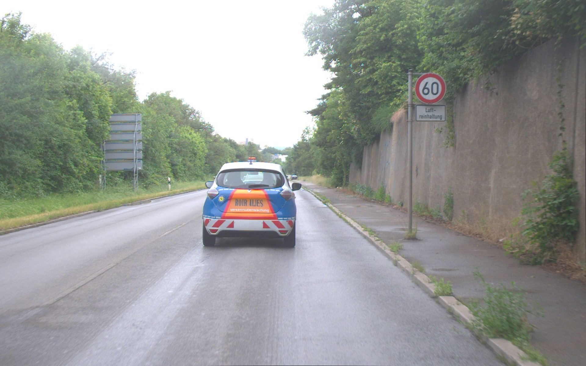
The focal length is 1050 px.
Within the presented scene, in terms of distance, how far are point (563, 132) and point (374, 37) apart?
87.2ft

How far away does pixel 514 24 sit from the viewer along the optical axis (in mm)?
17783

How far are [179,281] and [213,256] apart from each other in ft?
14.5

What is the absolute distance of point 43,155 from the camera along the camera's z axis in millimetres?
43029

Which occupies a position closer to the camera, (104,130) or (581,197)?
(581,197)

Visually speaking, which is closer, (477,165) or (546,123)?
(546,123)

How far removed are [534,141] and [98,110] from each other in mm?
42226

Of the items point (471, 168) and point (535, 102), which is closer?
point (535, 102)

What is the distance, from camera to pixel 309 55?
49243 mm

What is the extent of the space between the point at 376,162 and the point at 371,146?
131 inches

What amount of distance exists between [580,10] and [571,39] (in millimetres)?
2142

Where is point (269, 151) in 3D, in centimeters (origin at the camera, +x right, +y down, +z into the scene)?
(-36, -48, 1806)

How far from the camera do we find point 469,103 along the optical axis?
80.0 ft

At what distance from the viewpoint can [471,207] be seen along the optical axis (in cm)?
2323

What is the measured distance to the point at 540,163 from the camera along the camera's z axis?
1692 cm

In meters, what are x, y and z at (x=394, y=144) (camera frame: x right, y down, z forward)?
(4.16, -1.39, 42.07)

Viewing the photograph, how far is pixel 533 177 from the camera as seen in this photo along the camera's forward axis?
17.4m

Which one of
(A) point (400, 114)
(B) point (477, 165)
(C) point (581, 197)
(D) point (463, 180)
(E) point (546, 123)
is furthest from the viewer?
(A) point (400, 114)

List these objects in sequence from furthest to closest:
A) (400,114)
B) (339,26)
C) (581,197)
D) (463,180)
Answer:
1. (339,26)
2. (400,114)
3. (463,180)
4. (581,197)

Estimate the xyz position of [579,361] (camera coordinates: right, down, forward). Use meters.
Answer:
(2.15, 1.35, 7.79)

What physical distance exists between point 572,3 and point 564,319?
4.61m

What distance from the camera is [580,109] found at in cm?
1484

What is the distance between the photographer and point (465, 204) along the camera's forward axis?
24.1 m
